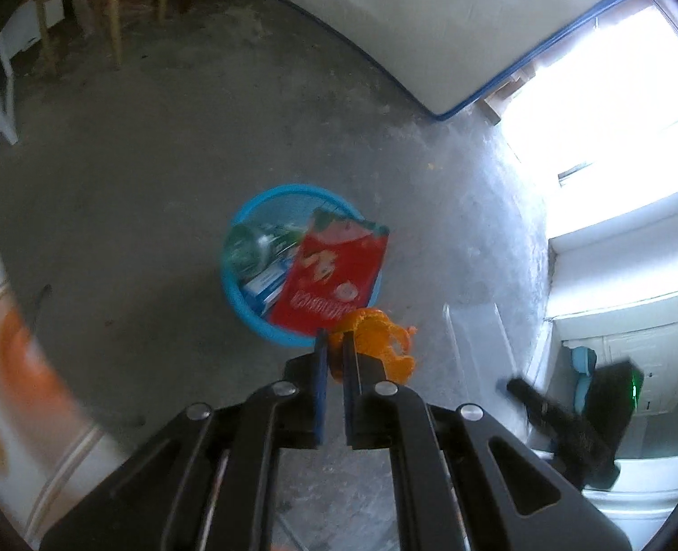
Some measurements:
measured depth of pixel (x=468, y=407) - 6.9 centimetres
spatial distance pixel (x=354, y=201) to pixel (x=477, y=227) - 53.4 centimetres
nearer of pixel (x=302, y=500) and pixel (x=477, y=227) - Pixel (x=302, y=500)
pixel (x=473, y=58) z-depth - 68.0 centimetres
straight-line distance pixel (x=468, y=407) to pixel (x=473, y=58) - 112.2 centimetres
